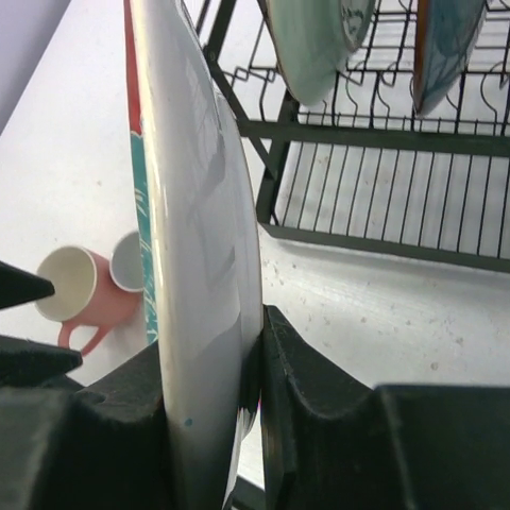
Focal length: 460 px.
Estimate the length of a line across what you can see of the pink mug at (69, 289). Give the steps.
Actual span ≈ 10.8 cm
Opposite edges: (43, 261), (110, 331)
Span in pixels = √((110 - 43)² + (331 - 261)²) = 97 px
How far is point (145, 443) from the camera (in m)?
0.063
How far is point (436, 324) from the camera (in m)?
0.447
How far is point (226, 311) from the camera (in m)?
0.096
